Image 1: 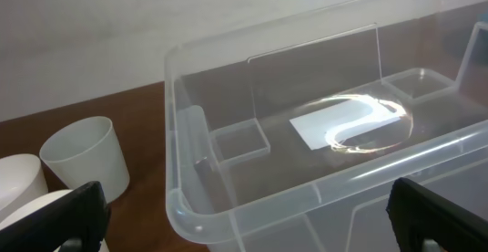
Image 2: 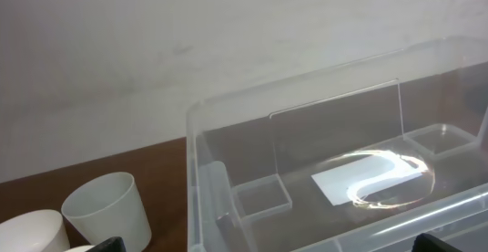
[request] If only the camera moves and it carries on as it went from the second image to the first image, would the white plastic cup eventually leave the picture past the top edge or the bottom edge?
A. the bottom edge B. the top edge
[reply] B
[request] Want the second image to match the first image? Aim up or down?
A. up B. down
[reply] B
